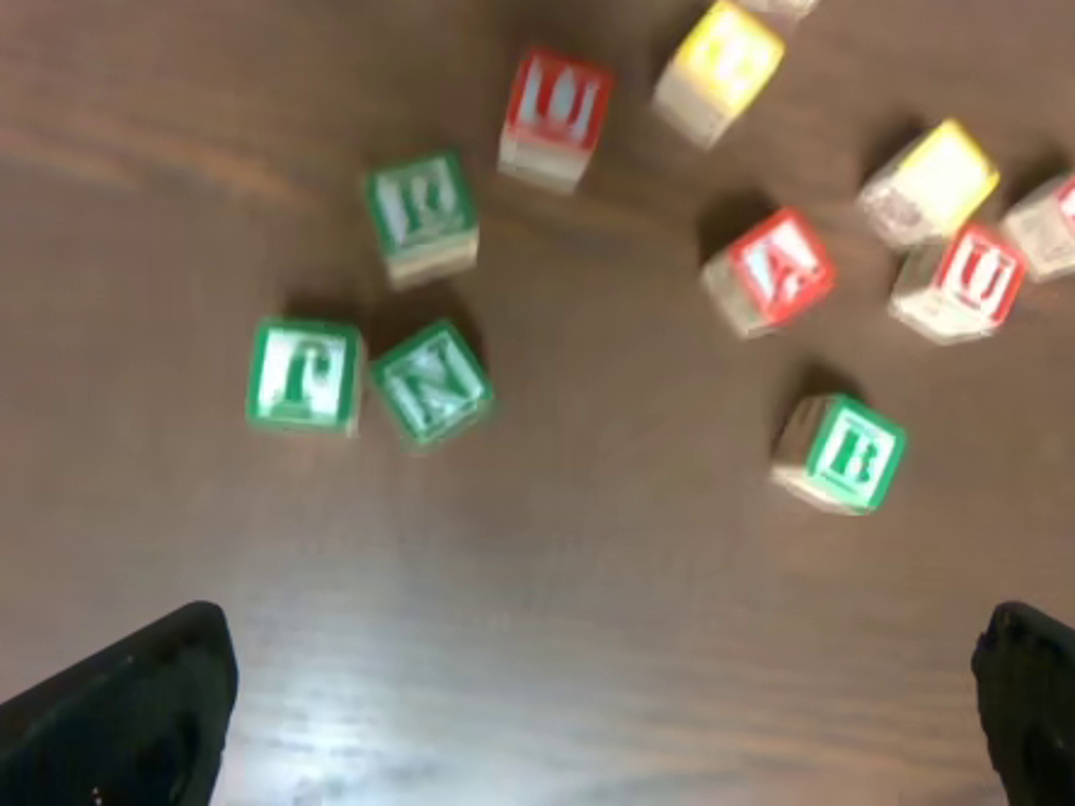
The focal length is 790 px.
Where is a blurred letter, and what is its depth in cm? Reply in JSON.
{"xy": [420, 214], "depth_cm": 24.4}
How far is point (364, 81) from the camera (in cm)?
27.5
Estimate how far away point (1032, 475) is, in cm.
31.3
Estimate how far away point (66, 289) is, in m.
0.250
